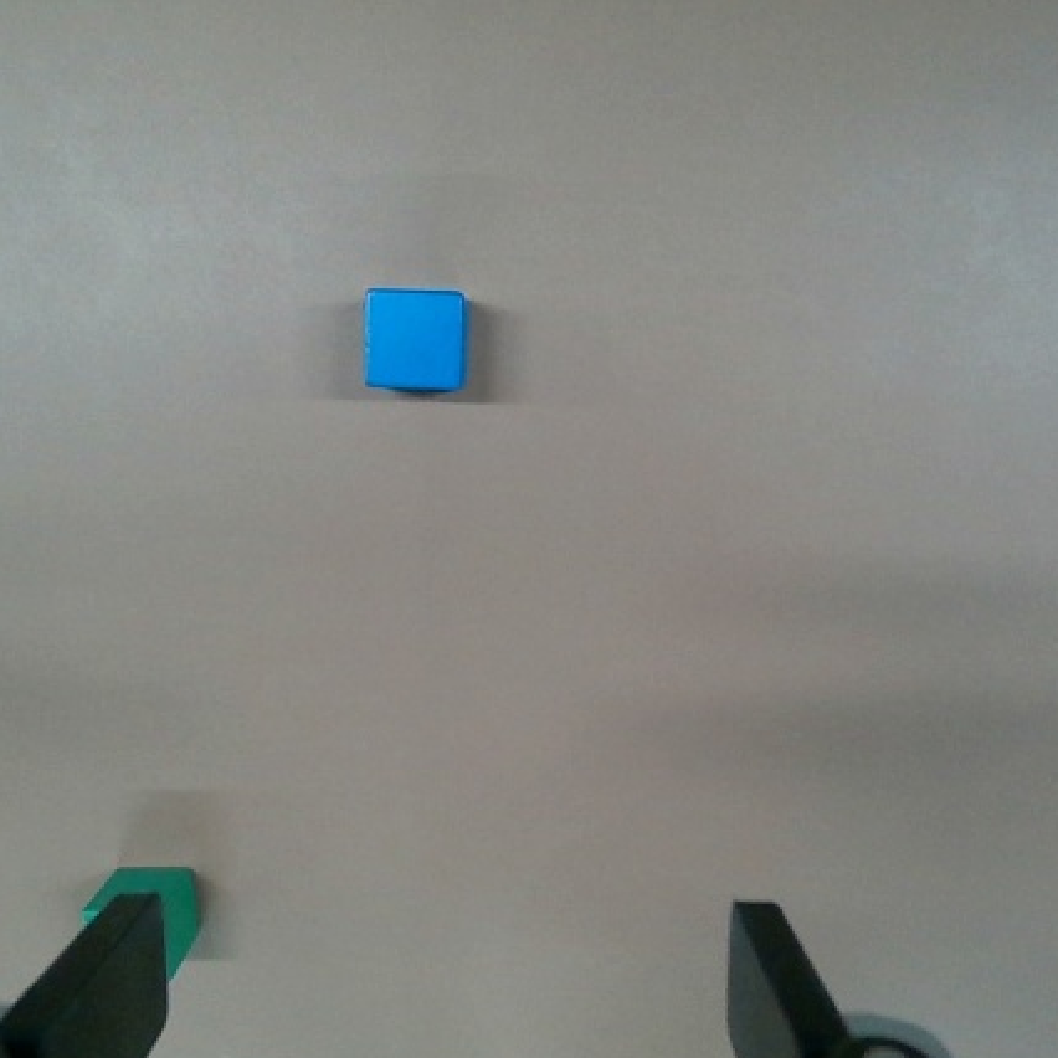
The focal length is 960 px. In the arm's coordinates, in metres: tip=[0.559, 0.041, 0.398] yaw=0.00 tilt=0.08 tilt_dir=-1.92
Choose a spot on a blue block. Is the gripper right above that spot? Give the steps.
Blue block: at (418, 329)
Where the gripper would land: (513, 547)
Gap right in the image ~ -0.045 m
Gap up in the image ~ 0.120 m
Image right, in the arm's axes = (cos(yaw), sin(yaw)) = (cos(0.00), sin(0.00)) = (1.000, 0.000)
Image up, in the arm's axes = (-sin(yaw), cos(yaw)) = (0.000, 1.000)
Move = gap right * image right + gap up * image up = -0.045 * (1.000, 0.000) + 0.120 * (0.000, 1.000) = (-0.045, 0.120) m
Goal = tip + move = (0.559, 0.041) + (-0.045, 0.120) = (0.514, 0.161) m
Distance to move = sqrt((-0.045)**2 + 0.120**2) = 0.128 m
Lined up (within 0.02 m)? 0.128 >= 0.02, so no
